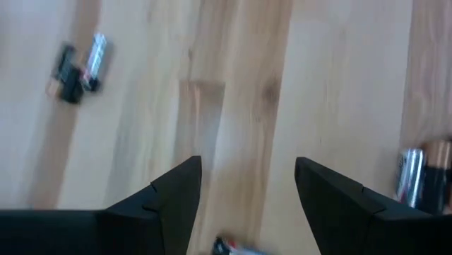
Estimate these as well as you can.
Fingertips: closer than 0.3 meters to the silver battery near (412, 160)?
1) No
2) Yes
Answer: 2
